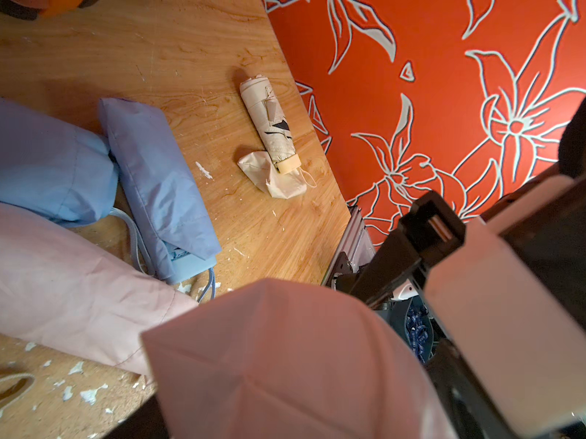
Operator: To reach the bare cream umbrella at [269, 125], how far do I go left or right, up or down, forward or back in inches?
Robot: Left by 4.1 in / up by 0.8 in / forward by 15.2 in.
